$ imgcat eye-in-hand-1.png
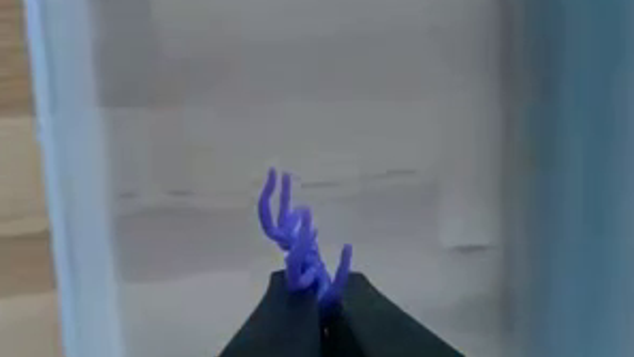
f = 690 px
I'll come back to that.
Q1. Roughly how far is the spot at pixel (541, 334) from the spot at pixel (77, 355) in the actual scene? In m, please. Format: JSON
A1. {"result_m": 0.127}

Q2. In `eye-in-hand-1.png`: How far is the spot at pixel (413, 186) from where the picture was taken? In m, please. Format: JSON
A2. {"result_m": 0.186}

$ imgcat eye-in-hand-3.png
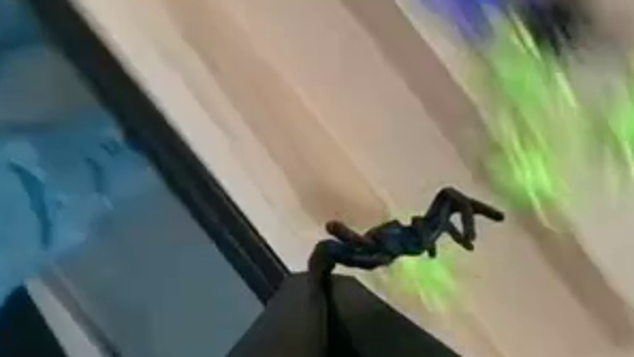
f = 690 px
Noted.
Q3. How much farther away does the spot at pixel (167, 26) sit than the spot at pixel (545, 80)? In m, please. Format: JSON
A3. {"result_m": 0.049}

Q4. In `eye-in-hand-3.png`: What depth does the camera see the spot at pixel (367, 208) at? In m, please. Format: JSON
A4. {"result_m": 0.223}

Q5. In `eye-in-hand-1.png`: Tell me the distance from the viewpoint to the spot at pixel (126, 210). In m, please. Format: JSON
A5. {"result_m": 0.169}

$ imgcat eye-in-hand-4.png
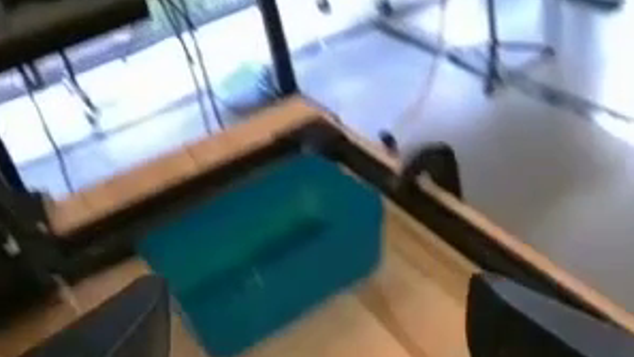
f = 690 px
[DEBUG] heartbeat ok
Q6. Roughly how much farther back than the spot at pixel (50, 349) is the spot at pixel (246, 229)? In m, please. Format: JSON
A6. {"result_m": 0.545}

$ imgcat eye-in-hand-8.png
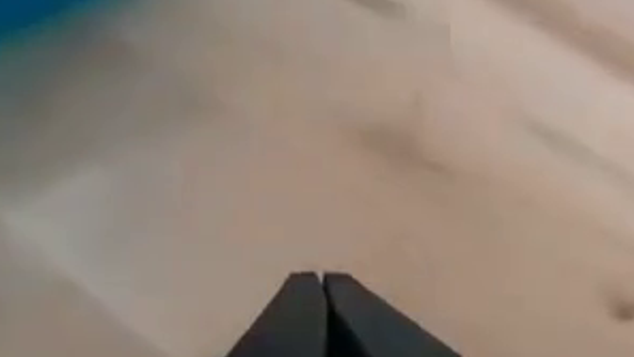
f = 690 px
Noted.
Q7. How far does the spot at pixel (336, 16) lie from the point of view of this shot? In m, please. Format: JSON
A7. {"result_m": 0.132}

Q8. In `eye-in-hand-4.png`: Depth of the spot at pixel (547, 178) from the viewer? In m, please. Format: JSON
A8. {"result_m": 2.113}

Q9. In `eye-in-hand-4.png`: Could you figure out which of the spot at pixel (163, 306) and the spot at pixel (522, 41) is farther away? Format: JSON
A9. {"result": "spot at pixel (522, 41)"}

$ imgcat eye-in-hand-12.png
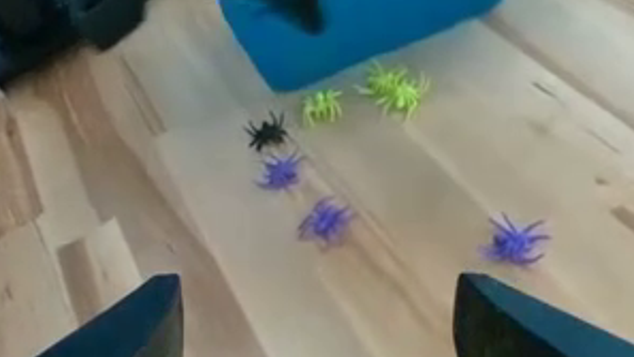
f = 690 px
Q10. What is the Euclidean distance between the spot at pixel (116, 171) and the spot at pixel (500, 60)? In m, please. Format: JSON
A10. {"result_m": 0.259}

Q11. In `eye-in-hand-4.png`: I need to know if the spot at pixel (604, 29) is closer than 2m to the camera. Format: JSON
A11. {"result": false}

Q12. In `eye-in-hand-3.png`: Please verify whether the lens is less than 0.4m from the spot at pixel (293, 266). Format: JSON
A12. {"result": true}

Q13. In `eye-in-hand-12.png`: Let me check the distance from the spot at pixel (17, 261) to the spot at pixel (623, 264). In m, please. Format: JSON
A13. {"result_m": 0.351}

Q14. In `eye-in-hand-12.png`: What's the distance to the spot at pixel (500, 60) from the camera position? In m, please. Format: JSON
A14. {"result_m": 0.432}

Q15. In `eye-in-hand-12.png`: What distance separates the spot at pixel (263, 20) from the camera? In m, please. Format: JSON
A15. {"result_m": 0.430}

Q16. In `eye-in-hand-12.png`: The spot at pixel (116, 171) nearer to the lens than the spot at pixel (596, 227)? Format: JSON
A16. {"result": false}

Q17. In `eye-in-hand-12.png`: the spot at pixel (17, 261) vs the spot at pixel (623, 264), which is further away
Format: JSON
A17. {"result": "spot at pixel (17, 261)"}

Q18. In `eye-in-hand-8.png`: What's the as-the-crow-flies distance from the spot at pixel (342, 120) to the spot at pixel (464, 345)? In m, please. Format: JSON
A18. {"result_m": 0.045}

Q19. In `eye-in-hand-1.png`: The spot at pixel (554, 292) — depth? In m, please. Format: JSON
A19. {"result_m": 0.198}

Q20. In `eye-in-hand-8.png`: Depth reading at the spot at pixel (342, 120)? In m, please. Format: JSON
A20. {"result_m": 0.129}

